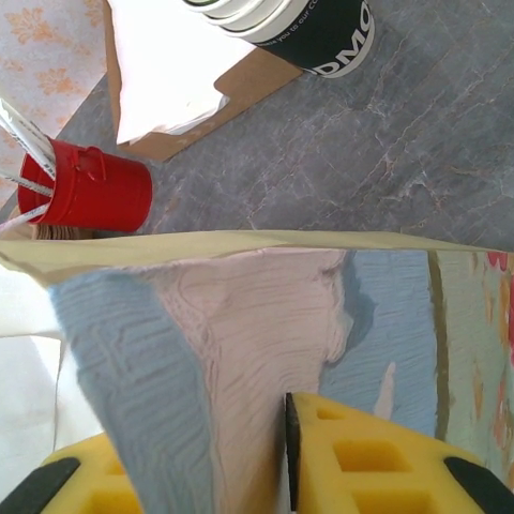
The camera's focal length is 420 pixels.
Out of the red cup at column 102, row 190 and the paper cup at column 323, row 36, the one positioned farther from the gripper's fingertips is the red cup.
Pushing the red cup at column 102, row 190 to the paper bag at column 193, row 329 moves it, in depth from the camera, closer
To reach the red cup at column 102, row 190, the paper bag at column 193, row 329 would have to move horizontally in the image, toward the left.
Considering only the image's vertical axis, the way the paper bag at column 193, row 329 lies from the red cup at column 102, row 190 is down.
